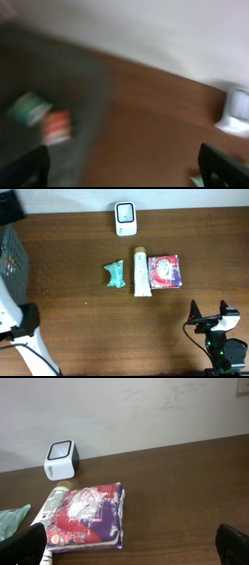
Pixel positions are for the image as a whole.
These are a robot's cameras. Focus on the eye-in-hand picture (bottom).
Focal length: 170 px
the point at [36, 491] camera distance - 20.0 in
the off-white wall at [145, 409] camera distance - 21.7 in
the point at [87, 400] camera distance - 21.5 in
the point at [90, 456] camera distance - 25.5 in
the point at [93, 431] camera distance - 23.6 in
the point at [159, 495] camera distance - 14.9 in
